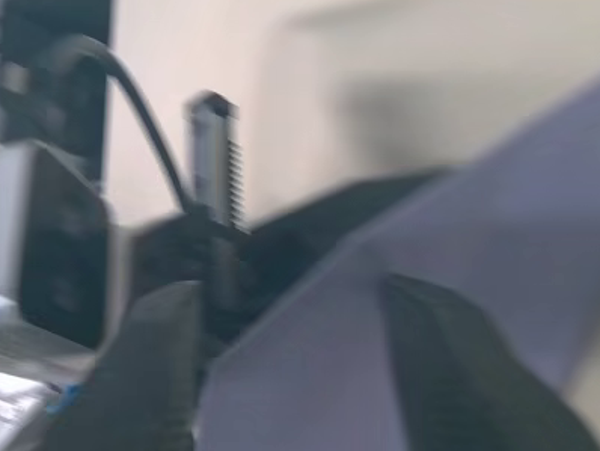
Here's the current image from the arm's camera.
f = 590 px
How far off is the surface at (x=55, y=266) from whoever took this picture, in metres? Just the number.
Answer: 0.117
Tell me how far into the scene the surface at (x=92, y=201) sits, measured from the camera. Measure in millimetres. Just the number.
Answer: 138
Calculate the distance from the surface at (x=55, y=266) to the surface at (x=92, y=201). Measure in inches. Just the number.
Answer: 1.0
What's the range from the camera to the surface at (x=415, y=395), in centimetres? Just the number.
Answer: 8.2
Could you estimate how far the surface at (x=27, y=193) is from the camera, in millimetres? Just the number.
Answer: 110
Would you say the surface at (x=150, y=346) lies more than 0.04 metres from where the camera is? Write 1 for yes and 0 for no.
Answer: 1
